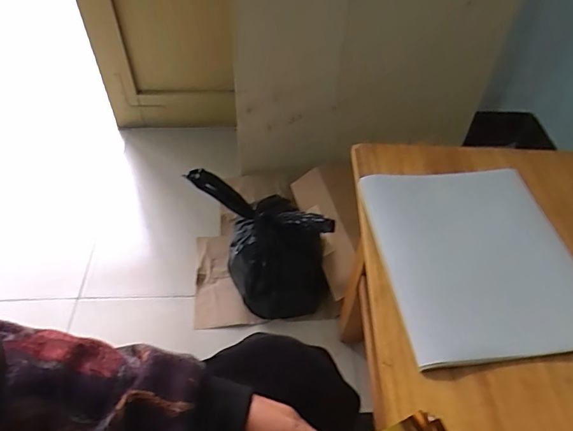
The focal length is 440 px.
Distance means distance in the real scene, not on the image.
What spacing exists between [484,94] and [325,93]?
1.336ft

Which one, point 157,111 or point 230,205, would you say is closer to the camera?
point 230,205

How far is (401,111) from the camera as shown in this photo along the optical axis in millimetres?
1123

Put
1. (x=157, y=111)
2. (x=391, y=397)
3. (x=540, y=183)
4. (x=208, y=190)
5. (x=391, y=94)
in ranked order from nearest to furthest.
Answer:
(x=391, y=397) → (x=540, y=183) → (x=208, y=190) → (x=391, y=94) → (x=157, y=111)

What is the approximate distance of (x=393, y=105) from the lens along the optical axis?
111.2 cm

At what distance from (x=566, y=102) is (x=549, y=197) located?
109.6 cm

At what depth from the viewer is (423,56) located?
1055 mm

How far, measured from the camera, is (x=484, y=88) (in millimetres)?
1090

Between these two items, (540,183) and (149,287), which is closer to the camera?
(540,183)

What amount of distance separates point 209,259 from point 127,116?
557 mm

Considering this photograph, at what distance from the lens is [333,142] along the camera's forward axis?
1.144 m

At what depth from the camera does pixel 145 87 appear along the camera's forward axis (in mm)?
1245

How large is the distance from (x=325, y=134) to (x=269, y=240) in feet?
1.300

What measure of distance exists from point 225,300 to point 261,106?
1.561 ft

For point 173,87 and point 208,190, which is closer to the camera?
point 208,190

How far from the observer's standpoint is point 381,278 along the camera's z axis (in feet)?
1.555

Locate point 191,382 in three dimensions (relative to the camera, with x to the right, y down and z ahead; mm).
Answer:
(-73, 129, 336)

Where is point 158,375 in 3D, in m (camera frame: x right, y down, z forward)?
(-0.097, 0.121, 0.328)

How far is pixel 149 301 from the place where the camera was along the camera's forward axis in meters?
0.957

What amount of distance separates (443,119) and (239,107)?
52.6 cm

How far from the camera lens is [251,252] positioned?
0.881m

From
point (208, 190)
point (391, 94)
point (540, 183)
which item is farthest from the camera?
point (391, 94)

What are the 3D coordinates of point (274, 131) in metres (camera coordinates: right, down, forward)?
(-0.030, -0.213, 1.107)
